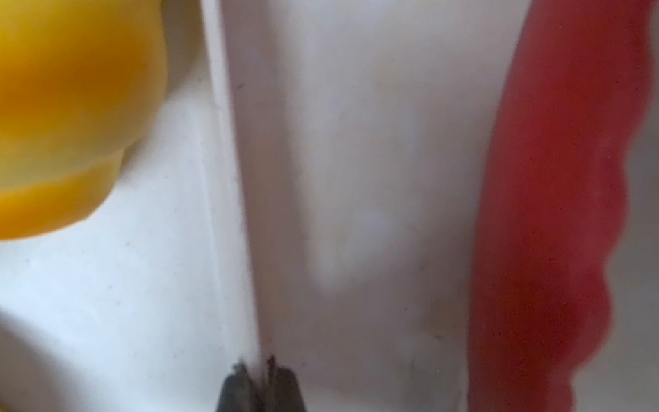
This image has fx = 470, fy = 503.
I'm wondering how far the spot at pixel (220, 262) is from the spot at pixel (62, 249). Use millimeters. Number only. 34
what is distance of the spot at pixel (330, 19) to the camera
Use millimeters. Number only. 87
depth of the spot at pixel (200, 312)
Use millimeters. Number only. 102
How far does the camera sit from the spot at pixel (639, 290), in millimeters? Number only. 112
Taking depth into account, what's the distance between the spot at pixel (200, 312) and the spot at pixel (330, 19), in millimeters? Number only. 64
From where this photo was taken, how far away is the spot at pixel (147, 408), in millimeters? Number only. 108
Please tell me the depth of the spot at pixel (220, 262) as seen from the camera. Use millimeters. Number only. 99
What depth does the camera see the spot at pixel (62, 249) at, in millimeters? Number only. 94
